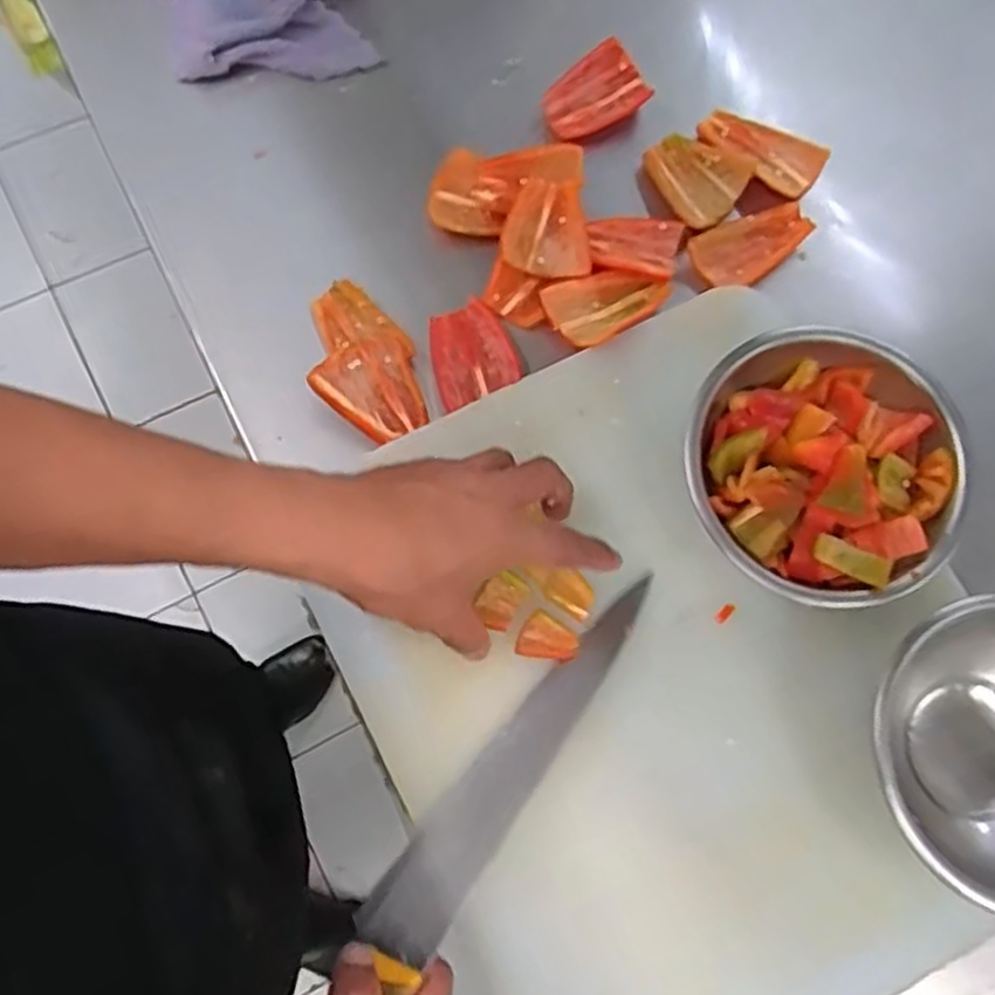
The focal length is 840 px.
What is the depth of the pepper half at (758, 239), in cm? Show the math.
Opposite edges: (696, 273), (811, 221)
True size ≈ 8.5 cm
Size in pixels = √((811 - 696)² + (273 - 221)²) = 126 px
Distance = focal length × true size / size in pixels = 840 × 8.5 / 126 = 56.7 cm
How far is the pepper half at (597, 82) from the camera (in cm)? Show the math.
Opposite edges: (549, 132), (635, 65)
True size ≈ 7.6 cm
Size in pixels = √((635 - 549)² + (132 - 65)²) = 109 px
Distance = focal length × true size / size in pixels = 840 × 7.6 / 109 = 58.6 cm
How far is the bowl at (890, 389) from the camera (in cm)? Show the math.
Opposite edges: (683, 466), (968, 466)
True size ≈ 16.2 cm
Size in pixels = 968 - 683 = 285 px
Distance = focal length × true size / size in pixels = 840 × 16.2 / 285 = 47.7 cm
